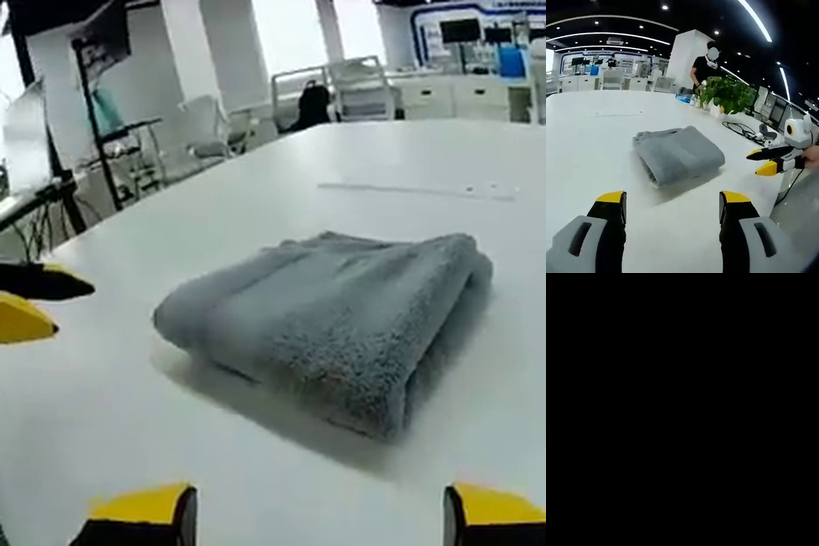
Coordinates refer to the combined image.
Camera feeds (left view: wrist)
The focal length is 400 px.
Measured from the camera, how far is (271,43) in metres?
5.145

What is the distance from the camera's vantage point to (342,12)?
564.5 cm

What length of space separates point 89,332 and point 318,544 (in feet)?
1.062

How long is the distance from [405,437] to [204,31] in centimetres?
475.1

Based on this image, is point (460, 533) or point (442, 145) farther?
point (442, 145)

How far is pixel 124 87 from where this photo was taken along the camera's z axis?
443.0cm

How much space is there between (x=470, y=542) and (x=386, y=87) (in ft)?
10.086

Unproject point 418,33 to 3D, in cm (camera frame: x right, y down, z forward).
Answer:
(247.2, -435.6, 592.8)

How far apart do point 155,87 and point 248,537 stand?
17.741ft

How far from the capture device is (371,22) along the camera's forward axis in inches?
232.95

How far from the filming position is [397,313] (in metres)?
0.204

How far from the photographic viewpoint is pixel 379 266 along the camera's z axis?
26.2cm

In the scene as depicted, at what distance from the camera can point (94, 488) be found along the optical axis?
205mm

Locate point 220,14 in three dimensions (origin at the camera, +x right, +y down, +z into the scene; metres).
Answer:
(-0.667, -3.033, 3.980)

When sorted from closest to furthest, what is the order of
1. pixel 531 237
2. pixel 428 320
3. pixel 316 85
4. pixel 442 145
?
pixel 428 320
pixel 531 237
pixel 442 145
pixel 316 85

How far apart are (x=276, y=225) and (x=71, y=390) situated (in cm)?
31.5

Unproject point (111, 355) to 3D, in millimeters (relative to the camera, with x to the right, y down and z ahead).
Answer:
(-145, 71, 334)

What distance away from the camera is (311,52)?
5.570 metres

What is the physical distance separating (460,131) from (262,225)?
60.8 cm

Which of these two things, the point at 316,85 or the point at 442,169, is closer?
the point at 442,169

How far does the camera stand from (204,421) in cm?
23.9

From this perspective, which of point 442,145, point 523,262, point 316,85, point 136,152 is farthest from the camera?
point 316,85
